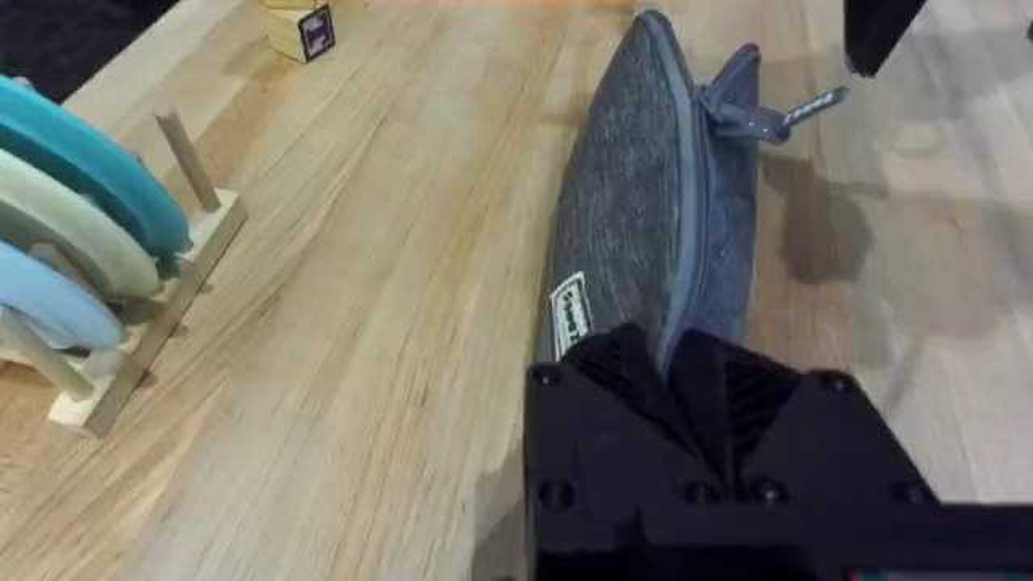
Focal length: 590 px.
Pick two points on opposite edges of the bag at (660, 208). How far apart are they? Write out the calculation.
Actual span ≈ 9.2 cm
Opposite edges: (567, 169), (753, 247)
Apparent span = √((753 - 567)² + (247 - 169)²) = 202 px
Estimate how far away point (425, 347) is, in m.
0.27
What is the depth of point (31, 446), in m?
0.23
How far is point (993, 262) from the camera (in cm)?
33.1
